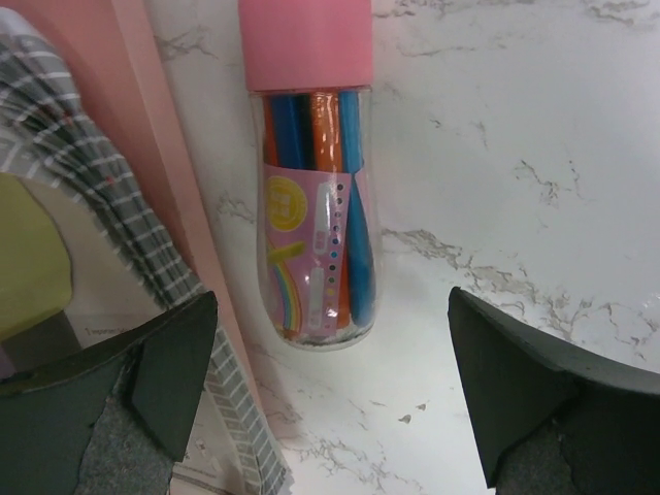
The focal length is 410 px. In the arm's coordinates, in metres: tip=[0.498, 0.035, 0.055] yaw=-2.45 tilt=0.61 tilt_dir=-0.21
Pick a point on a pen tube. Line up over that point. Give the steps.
Pen tube: pixel (316, 206)
Going straight down, the gripper lands at: (331, 299)
Error right in the picture ≈ -0.004 m
Error up in the picture ≈ 0.036 m
Picture right, in the arm's axes = (cos(yaw), sin(yaw)) = (cos(-2.45), sin(-2.45)) = (-0.770, -0.638)
Picture up, in the arm's axes = (-sin(yaw), cos(yaw)) = (0.638, -0.770)
Move = error right · picture right + error up · picture up = -0.004 · (-0.770, -0.638) + 0.036 · (0.638, -0.770) = (0.026, -0.025) m
Goal = tip + move = (0.498, 0.035) + (0.026, -0.025) = (0.524, 0.010) m
Length of the move = √(0.026² + (-0.025)²) = 0.036 m
Lined up before the move (within 0.02 m)? 0.036 ≥ 0.02, so no
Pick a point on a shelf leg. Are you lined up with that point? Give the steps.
Shelf leg: pixel (154, 134)
Going straight down, the gripper lands at: (331, 299)
Error right in the picture ≈ -0.079 m
Error up in the picture ≈ 0.055 m
Picture right, in the arm's axes = (cos(yaw), sin(yaw)) = (cos(-2.45), sin(-2.45)) = (-0.770, -0.638)
Picture up, in the arm's axes = (-sin(yaw), cos(yaw)) = (0.638, -0.770)
Move = error right · picture right + error up · picture up = -0.079 · (-0.770, -0.638) + 0.055 · (0.638, -0.770) = (0.096, 0.008) m
Goal = tip + move = (0.498, 0.035) + (0.096, 0.008) = (0.594, 0.043) m
Length of the move = √(0.096² + 0.008²) = 0.096 m
Lined up (within 0.02 m)? 0.096 ≥ 0.02, so no
